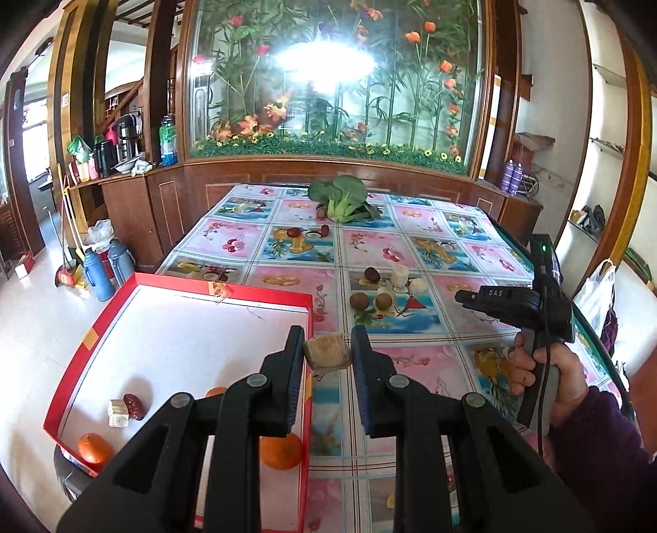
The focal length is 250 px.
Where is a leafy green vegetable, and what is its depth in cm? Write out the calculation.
Location: (340, 199)
Endpoints: (339, 175), (347, 223)
Size in the image = √((347 - 339)² + (223 - 175)²) = 49 px
Actual size ≈ 10.7 cm
Distance = focal length × actual size / size in the image = 250 × 10.7 / 49 = 54.6 cm
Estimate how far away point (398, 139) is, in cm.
130.3
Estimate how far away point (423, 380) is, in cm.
24.2
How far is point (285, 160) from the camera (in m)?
1.24
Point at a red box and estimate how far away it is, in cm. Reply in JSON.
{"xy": [136, 283], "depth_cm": 28.6}
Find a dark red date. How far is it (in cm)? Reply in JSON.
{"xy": [134, 405], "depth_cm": 15.4}
